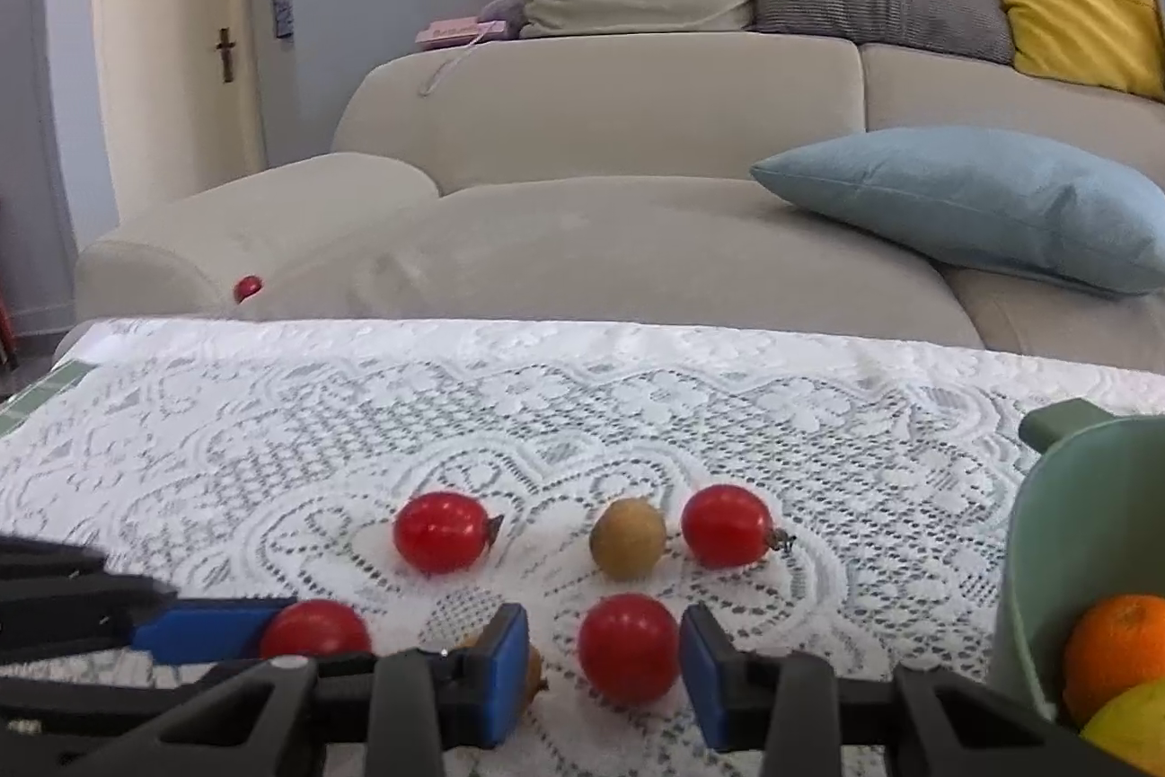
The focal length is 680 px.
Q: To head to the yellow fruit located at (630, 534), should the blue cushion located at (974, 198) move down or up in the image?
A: Down.
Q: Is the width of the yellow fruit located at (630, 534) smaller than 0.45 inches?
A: No.
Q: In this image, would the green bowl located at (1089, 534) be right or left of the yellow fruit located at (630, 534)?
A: Right.
